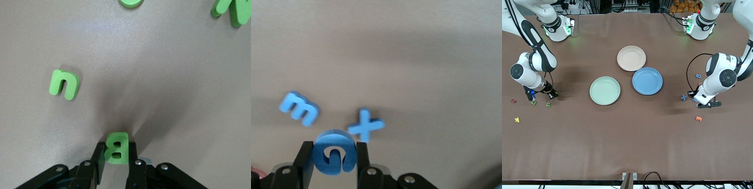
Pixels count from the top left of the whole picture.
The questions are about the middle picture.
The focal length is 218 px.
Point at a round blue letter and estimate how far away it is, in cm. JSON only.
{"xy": [333, 157], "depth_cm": 15.0}
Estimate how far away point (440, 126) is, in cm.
24.0
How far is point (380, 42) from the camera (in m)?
0.214
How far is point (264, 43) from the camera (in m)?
0.215
